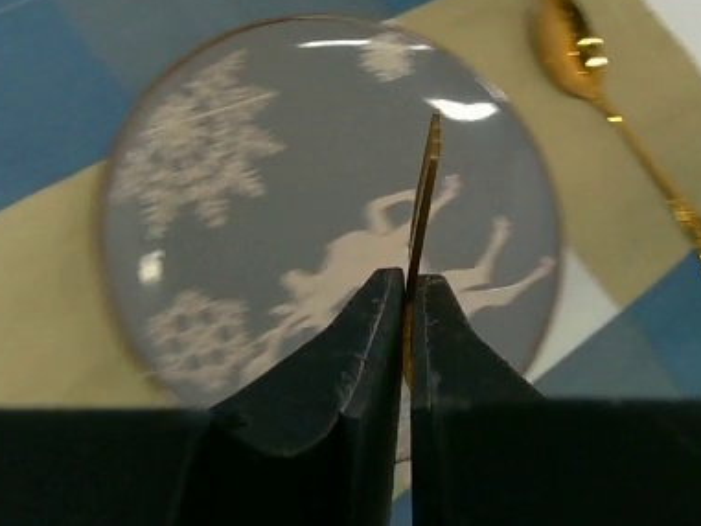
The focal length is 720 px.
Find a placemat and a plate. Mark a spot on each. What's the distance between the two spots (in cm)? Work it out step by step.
Placemat: at (0, 80), depth ≈ 31.7 cm
Plate: at (264, 168), depth ≈ 33.4 cm
Offset in the image plane ≈ 12.0 cm
Depth offset = 33.4 - 31.7 = 1.7 cm
Total distance = √(offset in the image plane² + depth offset²) = √(12.0² + 1.7²) = 12.1 cm
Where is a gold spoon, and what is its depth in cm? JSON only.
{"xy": [569, 48], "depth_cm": 39.6}
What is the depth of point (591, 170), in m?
0.394
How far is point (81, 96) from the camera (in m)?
0.325
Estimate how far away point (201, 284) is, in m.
0.307
